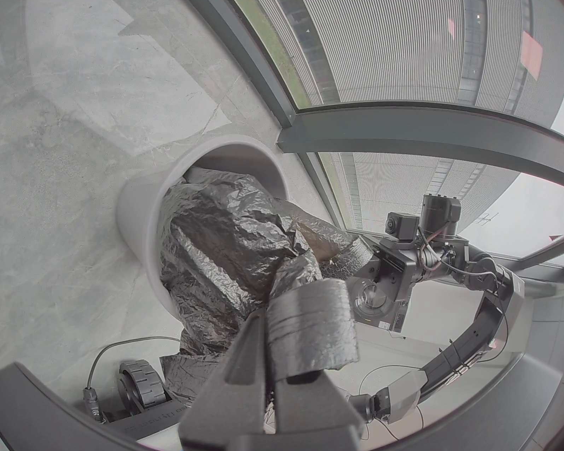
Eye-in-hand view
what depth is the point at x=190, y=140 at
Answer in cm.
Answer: 35.6 centimeters
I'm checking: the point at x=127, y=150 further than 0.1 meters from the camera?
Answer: Yes
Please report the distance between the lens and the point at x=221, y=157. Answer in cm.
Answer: 21.1 centimeters
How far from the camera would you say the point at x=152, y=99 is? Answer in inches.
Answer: 10.1 inches
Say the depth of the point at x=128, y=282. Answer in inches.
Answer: 11.2 inches
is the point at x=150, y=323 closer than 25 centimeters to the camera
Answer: No
